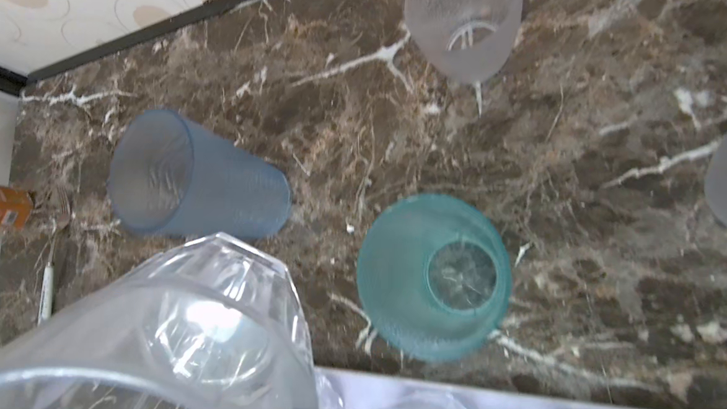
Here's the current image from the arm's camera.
Horizontal centring check: should the blue tumbler near (188, 184) move left or right, with the camera held still?
[1] right
[2] left
1
which way does the teal tumbler near (431, 267) move in the image to get to the blue tumbler near (188, 184), up or down?
[1] down
[2] up
2
For the blue tumbler near (188, 184) to end up at the teal tumbler near (431, 267), does it shift right or left?
[1] left
[2] right
2
Would a finger opening of 4.3 centimeters be wide enough for the blue tumbler near (188, 184)?
[1] Yes
[2] No
2
